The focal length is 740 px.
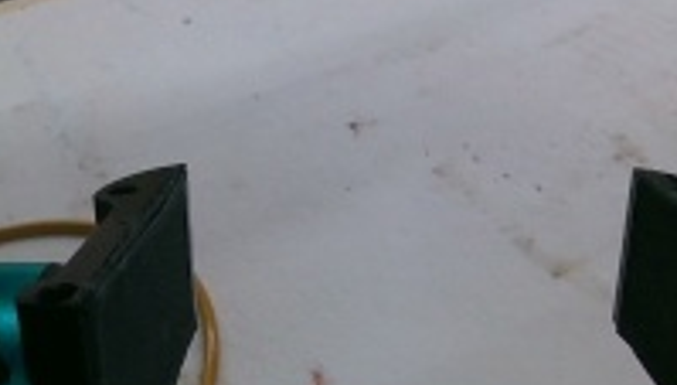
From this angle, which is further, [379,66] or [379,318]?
[379,66]

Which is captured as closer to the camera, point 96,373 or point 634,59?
point 96,373

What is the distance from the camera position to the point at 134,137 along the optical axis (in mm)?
348

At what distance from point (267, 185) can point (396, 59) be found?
4.42 inches

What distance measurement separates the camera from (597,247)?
26.5cm

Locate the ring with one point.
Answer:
(8,229)

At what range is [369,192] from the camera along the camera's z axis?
30.1cm

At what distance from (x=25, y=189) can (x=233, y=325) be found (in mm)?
134

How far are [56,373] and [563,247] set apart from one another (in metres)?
0.223

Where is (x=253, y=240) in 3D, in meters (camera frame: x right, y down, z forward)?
(-0.033, 0.018, 0.287)

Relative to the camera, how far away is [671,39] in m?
0.368

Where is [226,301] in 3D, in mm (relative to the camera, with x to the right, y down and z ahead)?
(-40, 39, 263)

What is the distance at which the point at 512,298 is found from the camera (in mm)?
252

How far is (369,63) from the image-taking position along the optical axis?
379mm

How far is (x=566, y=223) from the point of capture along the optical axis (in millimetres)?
277

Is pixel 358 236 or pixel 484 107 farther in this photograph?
pixel 484 107

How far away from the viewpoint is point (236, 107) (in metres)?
0.360

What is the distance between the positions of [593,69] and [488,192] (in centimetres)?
10.5
